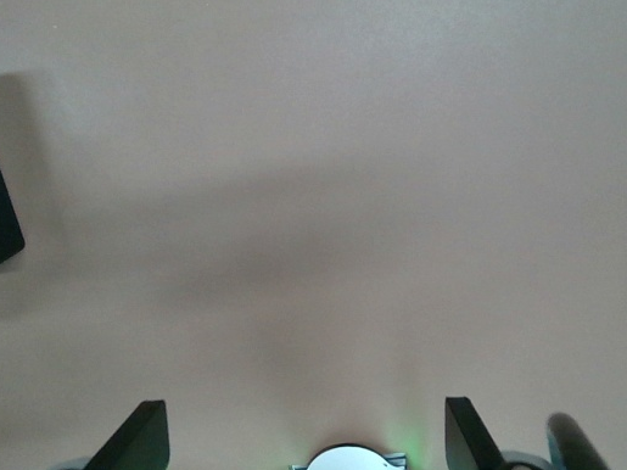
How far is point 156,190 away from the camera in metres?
0.64

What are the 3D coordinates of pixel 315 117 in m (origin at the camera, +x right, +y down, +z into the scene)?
(0.004, -0.147, 0.590)

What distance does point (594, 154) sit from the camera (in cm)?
57.2

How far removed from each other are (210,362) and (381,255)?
0.997 ft

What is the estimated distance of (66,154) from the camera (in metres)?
0.63

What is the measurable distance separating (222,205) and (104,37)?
9.75 inches

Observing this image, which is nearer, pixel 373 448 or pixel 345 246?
pixel 345 246

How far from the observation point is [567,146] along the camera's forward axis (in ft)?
1.88

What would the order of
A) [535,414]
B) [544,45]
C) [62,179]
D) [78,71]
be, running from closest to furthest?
[544,45] → [78,71] → [62,179] → [535,414]

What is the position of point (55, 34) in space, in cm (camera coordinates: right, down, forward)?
(-31.5, -24.5, 58.8)

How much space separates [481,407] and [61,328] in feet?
2.09

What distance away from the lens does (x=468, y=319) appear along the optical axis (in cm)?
65.4

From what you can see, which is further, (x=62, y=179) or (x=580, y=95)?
(x=62, y=179)

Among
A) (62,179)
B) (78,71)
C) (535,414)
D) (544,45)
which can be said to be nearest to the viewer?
(544,45)

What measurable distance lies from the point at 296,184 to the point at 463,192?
0.711 feet

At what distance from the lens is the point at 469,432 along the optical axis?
0.12 meters

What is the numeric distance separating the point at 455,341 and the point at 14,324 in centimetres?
65.1

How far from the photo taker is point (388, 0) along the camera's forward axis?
1.780 ft

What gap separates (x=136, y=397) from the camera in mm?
740

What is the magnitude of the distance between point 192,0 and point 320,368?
517 mm

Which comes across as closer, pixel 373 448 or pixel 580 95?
pixel 580 95

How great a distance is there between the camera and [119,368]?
726mm

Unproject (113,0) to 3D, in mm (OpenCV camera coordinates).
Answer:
(-238, -280, 570)
